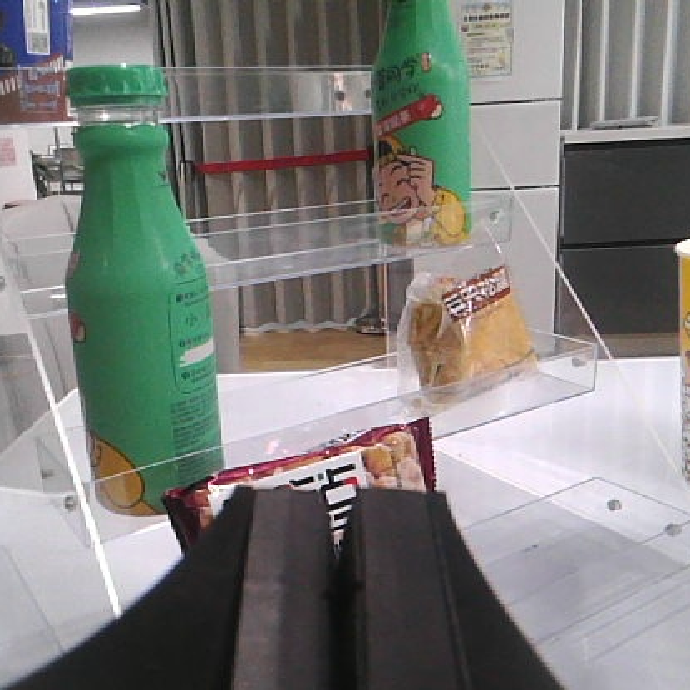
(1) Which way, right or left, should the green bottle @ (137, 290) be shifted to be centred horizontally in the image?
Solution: Right
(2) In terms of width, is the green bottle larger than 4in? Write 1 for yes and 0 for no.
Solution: 0
